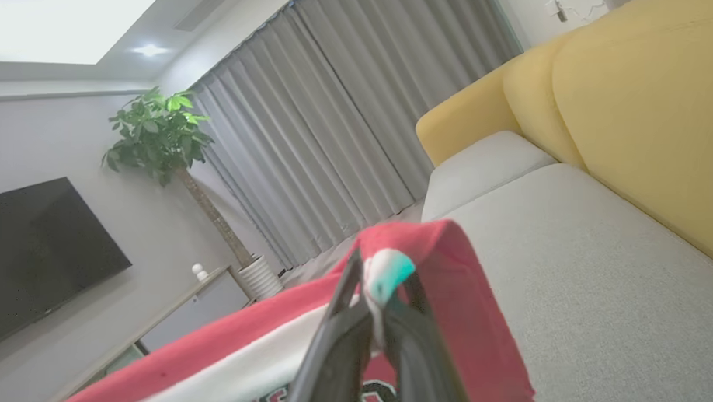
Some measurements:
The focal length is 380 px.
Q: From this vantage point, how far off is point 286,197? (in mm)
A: It's 3919 millimeters away.
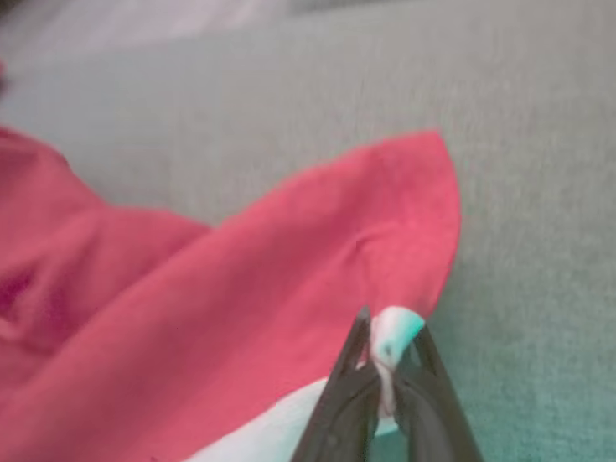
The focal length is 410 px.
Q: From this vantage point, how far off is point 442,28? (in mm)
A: It's 232 millimeters away.
